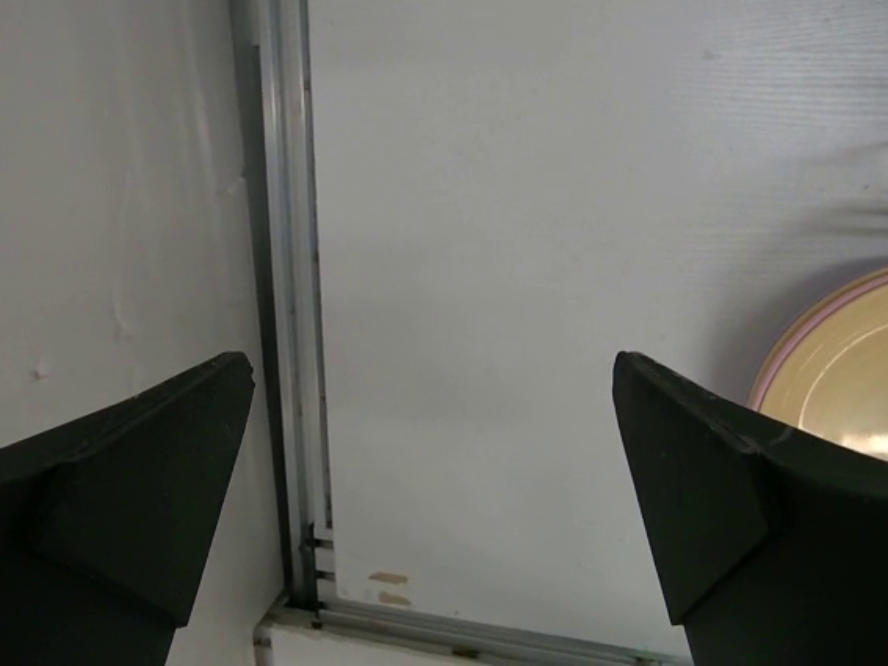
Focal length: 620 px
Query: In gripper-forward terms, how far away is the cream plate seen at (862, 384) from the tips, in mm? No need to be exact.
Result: 99
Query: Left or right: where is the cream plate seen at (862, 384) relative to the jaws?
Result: right
